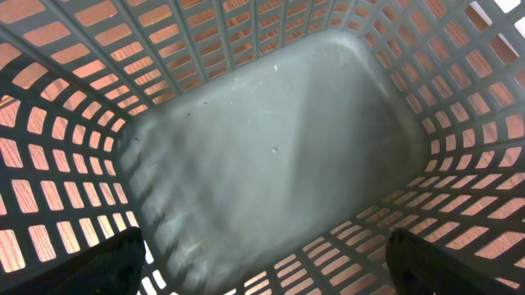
1. How far left/right must the TCP travel to sit in line with the grey basket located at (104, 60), in centimeters? Tell me briefly.
Approximately 12.8 centimetres to the left.
2. What vertical offset, in the gripper frame, lies between the grey basket and the gripper's approach axis, in centimeters? Tell me briefly.
Estimate: 4.2 centimetres up.
3. Determine the axial distance between the fingertips and the grey basket. (in centimeters) Answer in a sentence.
The grey basket is 15.2 centimetres ahead.
